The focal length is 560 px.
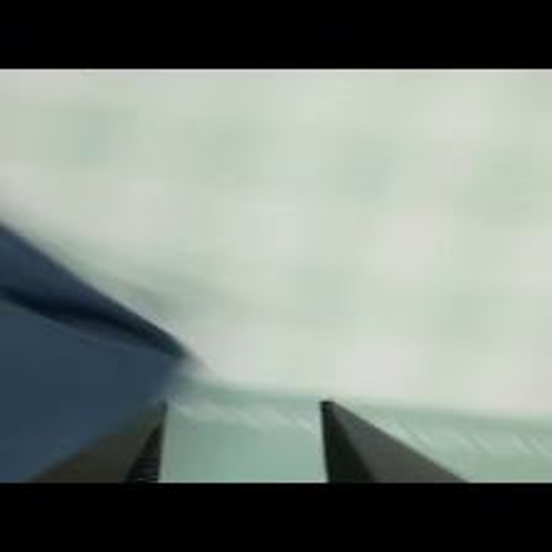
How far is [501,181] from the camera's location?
311 millimetres

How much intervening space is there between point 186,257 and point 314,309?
7.8 cm

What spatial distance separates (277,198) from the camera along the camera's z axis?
1.034 ft

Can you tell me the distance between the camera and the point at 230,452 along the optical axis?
32.8 centimetres

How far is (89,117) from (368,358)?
0.207 m

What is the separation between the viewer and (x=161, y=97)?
314mm

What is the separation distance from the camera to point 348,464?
0.166m

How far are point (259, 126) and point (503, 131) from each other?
0.133m

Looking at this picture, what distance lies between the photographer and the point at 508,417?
0.324 metres

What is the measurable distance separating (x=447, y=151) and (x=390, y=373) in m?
0.127

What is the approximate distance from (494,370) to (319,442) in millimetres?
107

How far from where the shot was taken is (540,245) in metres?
0.313

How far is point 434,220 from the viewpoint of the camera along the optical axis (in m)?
0.314

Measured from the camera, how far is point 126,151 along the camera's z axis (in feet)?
1.036

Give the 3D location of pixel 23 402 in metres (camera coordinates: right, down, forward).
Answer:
(-0.124, 0.055, 0.326)

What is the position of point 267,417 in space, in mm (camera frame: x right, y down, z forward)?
(16, 64, 326)

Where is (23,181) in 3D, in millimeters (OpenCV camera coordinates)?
(-121, -71, 316)

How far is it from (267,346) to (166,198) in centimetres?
10.1
